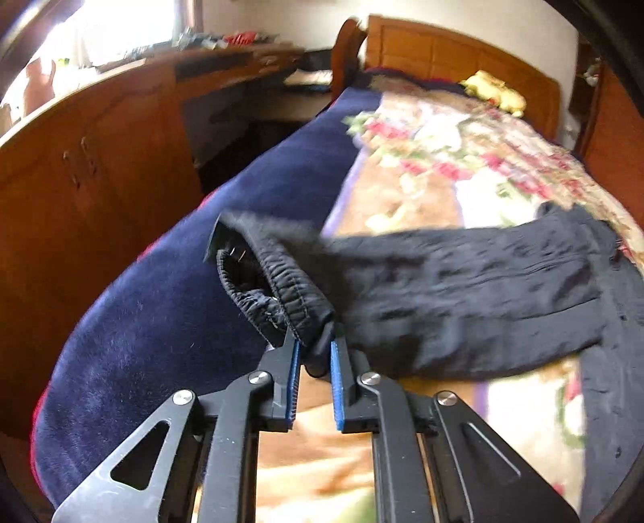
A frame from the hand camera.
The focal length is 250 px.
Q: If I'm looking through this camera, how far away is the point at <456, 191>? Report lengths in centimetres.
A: 29.1 cm
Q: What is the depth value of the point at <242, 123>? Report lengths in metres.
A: 0.818 m
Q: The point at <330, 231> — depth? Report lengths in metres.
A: 0.220 m
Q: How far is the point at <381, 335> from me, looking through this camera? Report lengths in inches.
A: 5.3 in
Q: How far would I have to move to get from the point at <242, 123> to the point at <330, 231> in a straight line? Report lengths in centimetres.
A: 85.9 cm
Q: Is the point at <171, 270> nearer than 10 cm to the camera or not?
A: Nope
